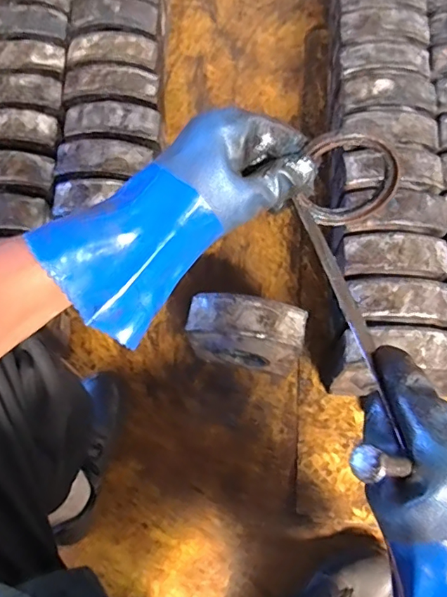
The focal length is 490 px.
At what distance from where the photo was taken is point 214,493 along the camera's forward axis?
826mm

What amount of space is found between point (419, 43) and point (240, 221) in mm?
775

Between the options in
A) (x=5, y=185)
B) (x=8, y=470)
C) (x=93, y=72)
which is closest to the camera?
(x=8, y=470)

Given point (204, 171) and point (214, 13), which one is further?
point (214, 13)

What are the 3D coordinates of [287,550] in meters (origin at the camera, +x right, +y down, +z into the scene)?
(0.106, 0.424, 0.794)

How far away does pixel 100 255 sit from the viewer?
36.1 centimetres

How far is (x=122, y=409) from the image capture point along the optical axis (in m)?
0.880

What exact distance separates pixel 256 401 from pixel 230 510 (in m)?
0.193

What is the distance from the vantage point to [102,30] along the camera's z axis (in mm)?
954

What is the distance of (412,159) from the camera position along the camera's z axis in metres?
0.843

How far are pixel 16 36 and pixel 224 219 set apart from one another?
80.7 cm

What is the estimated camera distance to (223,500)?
823mm

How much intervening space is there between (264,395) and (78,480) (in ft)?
1.166

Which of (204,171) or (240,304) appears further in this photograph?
(240,304)

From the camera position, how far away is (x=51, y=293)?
14.42 inches

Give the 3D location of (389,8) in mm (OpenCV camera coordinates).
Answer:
(312, -542, 955)

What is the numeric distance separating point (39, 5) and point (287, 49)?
54.5cm

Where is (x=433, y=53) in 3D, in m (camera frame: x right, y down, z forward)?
(0.392, -0.454, 0.940)

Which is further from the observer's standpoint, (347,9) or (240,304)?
(347,9)

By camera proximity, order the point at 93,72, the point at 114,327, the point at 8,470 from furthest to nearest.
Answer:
the point at 93,72 → the point at 8,470 → the point at 114,327

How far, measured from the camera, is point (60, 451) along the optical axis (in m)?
0.573

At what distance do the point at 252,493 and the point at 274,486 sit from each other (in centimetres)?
4.0

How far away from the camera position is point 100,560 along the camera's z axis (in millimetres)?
786
